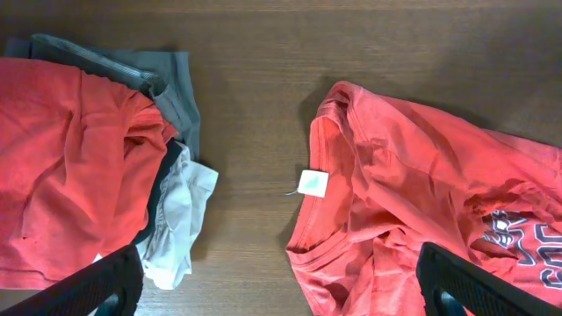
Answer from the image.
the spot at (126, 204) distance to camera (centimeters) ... 26.7
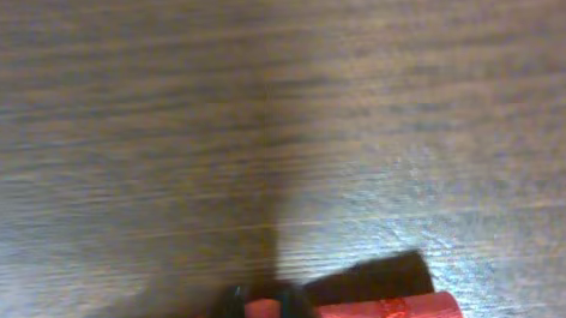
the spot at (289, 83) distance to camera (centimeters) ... 10.2
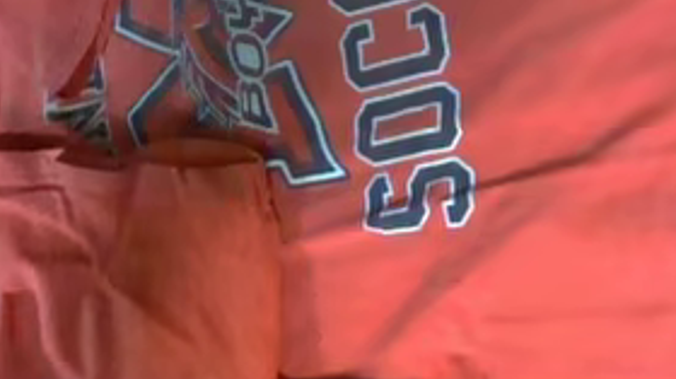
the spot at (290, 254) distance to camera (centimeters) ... 34.1
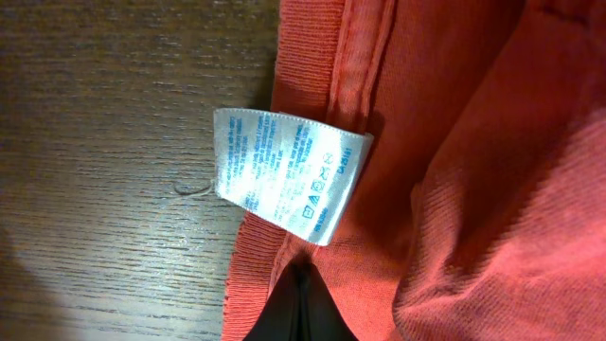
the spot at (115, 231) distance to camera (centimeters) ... 10.6
